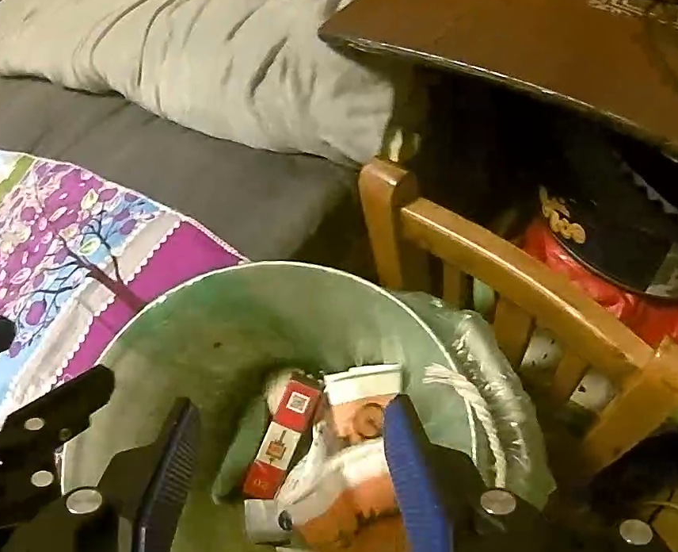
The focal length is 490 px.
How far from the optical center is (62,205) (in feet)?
1.641

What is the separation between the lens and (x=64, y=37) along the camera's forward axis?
62.9 centimetres

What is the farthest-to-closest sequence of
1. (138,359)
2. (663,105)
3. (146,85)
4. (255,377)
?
(146,85), (255,377), (138,359), (663,105)

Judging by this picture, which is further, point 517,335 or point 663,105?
point 517,335

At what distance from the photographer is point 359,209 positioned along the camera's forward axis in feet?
1.435

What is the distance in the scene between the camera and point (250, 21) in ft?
1.372

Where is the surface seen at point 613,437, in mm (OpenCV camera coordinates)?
(185, 105, 274)

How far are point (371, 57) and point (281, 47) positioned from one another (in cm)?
8.2

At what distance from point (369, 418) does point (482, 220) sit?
0.288m

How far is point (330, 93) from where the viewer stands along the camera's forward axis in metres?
0.386

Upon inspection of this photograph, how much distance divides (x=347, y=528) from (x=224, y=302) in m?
0.167

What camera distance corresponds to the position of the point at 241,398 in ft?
1.239

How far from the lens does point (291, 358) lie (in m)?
0.364

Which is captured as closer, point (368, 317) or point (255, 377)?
point (368, 317)

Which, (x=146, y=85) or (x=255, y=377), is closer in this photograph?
(x=255, y=377)

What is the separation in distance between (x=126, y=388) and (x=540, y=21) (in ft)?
1.323

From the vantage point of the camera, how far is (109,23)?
55.5cm

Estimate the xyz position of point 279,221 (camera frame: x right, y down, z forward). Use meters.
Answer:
(-0.050, -0.047, 0.414)

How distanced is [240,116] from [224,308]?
0.207 meters

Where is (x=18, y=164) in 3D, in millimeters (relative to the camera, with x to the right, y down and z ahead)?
(-474, -170, 600)

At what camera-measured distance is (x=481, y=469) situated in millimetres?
209

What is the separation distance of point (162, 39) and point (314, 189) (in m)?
0.265

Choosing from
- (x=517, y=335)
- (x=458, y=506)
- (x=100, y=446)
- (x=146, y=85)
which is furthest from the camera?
(x=146, y=85)
